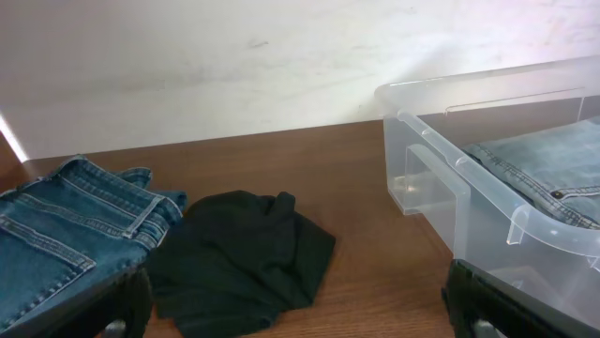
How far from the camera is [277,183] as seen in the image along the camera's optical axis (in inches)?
18.09

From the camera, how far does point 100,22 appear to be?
0.507 metres

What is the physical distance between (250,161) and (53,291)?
1.022 ft

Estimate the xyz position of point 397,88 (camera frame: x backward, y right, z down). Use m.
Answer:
(-0.361, 0.114, -0.096)

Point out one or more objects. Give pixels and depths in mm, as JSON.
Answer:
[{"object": "container", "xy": [469, 178], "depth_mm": 203}, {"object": "crumpled black garment", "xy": [243, 263], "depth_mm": 291}]

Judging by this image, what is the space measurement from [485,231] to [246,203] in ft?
0.754

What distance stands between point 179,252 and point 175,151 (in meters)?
0.331

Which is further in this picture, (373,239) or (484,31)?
(484,31)

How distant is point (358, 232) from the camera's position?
1.157ft

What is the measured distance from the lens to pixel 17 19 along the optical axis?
0.498 metres

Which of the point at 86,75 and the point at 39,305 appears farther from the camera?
the point at 86,75

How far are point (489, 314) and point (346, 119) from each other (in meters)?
0.567

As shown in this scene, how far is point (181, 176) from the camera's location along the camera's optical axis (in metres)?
0.504

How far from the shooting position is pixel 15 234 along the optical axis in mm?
328

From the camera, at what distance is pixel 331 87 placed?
0.587 metres

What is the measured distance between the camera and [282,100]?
0.594 metres

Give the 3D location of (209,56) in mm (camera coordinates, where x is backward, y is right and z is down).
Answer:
(-545, -164, -203)

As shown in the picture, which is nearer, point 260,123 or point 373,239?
point 373,239
